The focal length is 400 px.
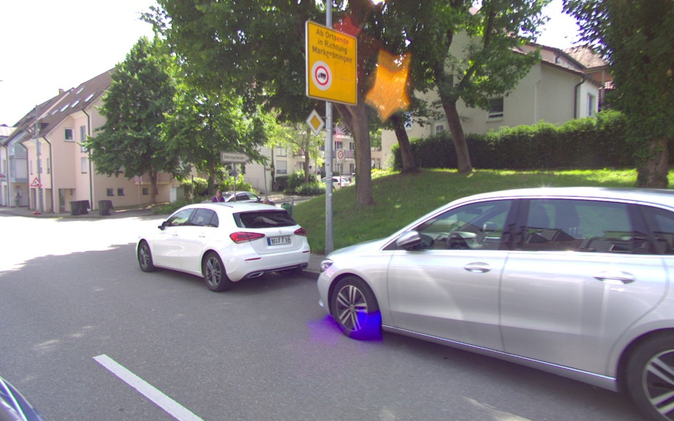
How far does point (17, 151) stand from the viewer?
4723cm

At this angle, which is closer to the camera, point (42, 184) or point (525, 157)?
point (525, 157)

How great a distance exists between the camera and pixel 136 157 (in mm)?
30291

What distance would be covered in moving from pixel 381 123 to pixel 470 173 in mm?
4557

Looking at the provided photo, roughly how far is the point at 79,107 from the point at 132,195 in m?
9.54

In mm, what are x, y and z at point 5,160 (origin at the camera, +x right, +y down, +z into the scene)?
(-41263, -6035, 49253)

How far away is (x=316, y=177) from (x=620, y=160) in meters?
26.7

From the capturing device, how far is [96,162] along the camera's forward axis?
2982 centimetres

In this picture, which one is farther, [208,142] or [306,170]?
[306,170]

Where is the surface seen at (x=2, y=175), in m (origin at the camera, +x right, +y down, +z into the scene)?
(-42.87, -4.39, 50.70)

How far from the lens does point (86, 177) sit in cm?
3506

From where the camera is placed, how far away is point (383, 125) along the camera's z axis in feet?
60.9

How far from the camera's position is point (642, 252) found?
2.69 metres

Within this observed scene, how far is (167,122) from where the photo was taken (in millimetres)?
33054

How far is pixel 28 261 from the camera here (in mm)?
10128

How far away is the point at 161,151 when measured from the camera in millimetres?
30951

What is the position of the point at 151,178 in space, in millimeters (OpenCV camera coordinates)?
(-16009, -2732, 34446)

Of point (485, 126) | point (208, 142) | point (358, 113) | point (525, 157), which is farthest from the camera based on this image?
point (208, 142)

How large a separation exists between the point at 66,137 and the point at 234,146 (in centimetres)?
1847

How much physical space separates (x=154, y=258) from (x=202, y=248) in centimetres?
197

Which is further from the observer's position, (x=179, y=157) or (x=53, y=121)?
(x=53, y=121)

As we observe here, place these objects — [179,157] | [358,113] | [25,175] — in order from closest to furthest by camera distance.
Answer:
[358,113]
[179,157]
[25,175]

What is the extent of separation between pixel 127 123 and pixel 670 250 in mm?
35293
